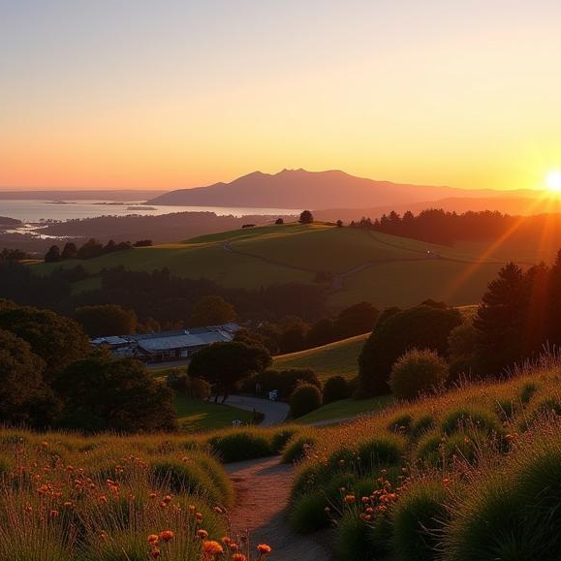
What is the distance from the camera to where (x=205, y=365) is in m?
61.4

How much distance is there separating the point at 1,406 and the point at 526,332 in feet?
77.0

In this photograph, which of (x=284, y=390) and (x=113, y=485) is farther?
(x=284, y=390)

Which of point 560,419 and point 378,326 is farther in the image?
point 378,326

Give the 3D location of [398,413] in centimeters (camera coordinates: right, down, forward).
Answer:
(251, 282, 1642)

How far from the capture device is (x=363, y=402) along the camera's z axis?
39.4 metres

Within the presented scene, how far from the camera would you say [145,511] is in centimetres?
701

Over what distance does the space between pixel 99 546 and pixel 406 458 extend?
20.4ft

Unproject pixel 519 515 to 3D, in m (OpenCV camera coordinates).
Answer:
(1.88, 1.86, 6.02)

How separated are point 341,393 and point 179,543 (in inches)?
1635

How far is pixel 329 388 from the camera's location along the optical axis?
1838 inches

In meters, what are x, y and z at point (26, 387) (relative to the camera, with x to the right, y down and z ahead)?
(-11.35, 4.81, 35.56)

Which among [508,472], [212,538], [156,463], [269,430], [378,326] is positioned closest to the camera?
[508,472]

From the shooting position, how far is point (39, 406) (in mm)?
37224

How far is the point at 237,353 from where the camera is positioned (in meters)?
60.8

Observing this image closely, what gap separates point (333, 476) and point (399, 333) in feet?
113

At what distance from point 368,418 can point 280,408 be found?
36541mm

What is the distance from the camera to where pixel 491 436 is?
9944 mm

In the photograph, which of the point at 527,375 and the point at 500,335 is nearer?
the point at 527,375

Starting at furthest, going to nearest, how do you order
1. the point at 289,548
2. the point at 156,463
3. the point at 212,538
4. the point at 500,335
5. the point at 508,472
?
1. the point at 500,335
2. the point at 156,463
3. the point at 289,548
4. the point at 212,538
5. the point at 508,472

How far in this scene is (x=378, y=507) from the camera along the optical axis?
9070 millimetres

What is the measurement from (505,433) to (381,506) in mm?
1887

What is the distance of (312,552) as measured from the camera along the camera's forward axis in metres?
10.2
